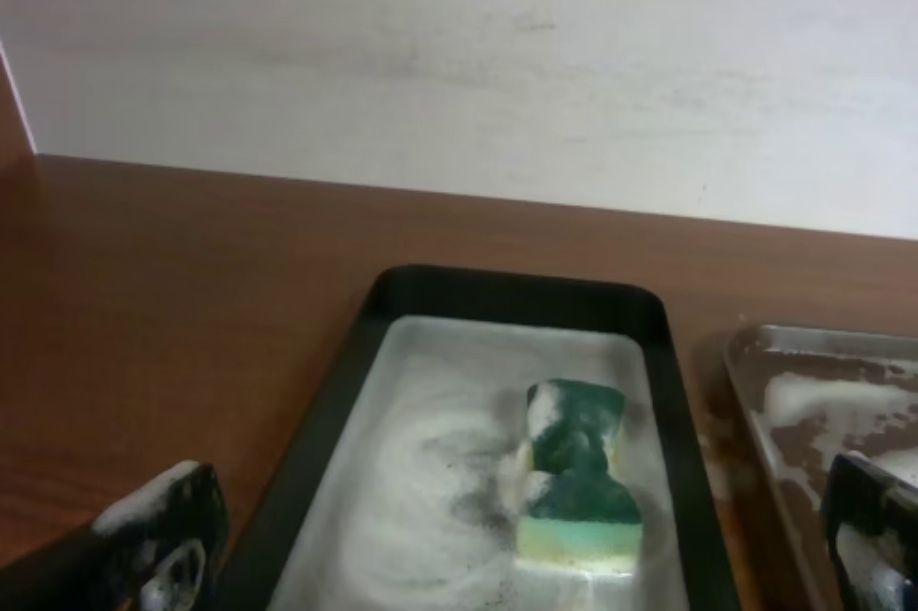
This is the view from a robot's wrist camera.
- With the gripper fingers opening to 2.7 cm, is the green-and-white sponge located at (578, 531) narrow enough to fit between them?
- no
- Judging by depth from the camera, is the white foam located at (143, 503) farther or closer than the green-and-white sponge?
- closer
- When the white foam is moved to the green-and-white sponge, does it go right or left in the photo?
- right
